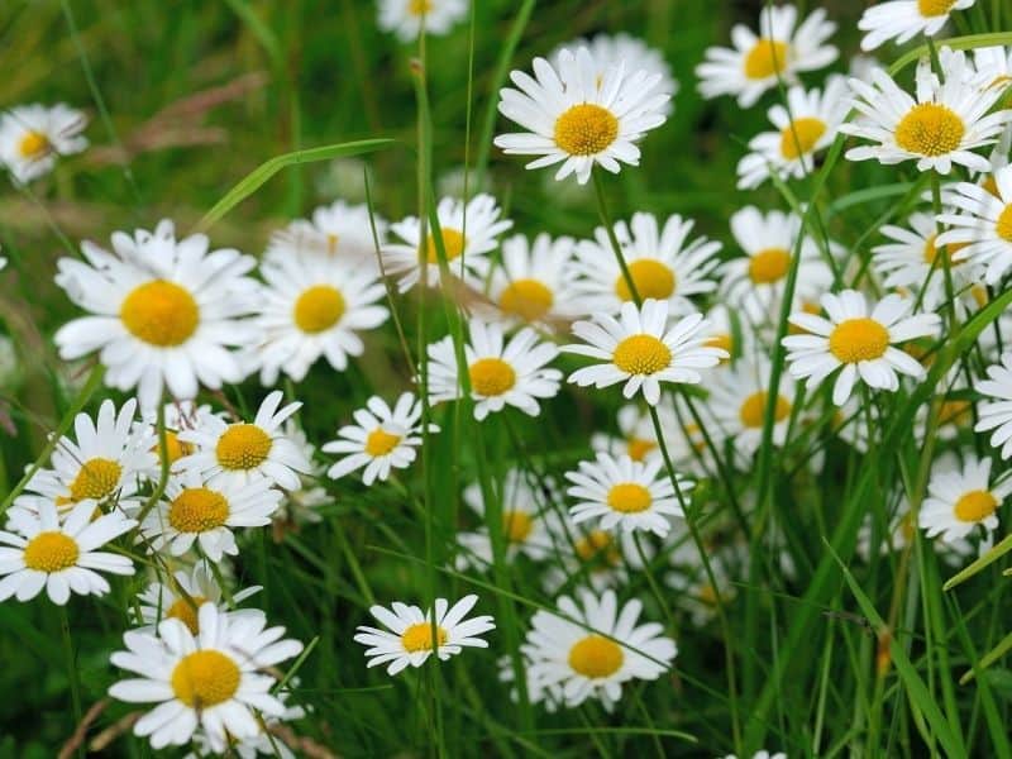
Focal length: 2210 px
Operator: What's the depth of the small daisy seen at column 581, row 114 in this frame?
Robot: About 0.543 meters
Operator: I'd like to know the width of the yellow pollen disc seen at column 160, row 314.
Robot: About 0.016 meters
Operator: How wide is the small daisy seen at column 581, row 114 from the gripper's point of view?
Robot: About 0.040 meters
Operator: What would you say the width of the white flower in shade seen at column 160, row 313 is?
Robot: About 0.040 meters
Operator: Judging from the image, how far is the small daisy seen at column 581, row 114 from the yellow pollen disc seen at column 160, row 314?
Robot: About 0.146 meters
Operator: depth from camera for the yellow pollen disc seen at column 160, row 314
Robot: About 0.437 meters
